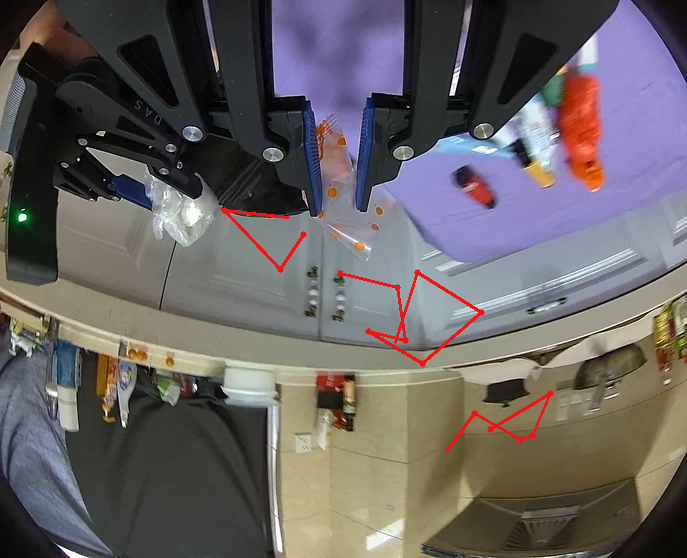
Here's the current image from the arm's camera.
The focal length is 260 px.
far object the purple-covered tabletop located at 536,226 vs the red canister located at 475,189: The purple-covered tabletop.
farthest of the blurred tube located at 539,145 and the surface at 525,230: The surface at 525,230.
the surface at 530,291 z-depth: 0.575 m.
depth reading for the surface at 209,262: 0.467 m.
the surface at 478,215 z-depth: 0.321 m.
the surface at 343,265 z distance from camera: 0.693 m.
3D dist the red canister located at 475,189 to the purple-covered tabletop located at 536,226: 0.192 m.
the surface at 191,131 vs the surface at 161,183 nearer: The surface at 191,131.
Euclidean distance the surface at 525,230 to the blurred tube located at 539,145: 0.205 m.
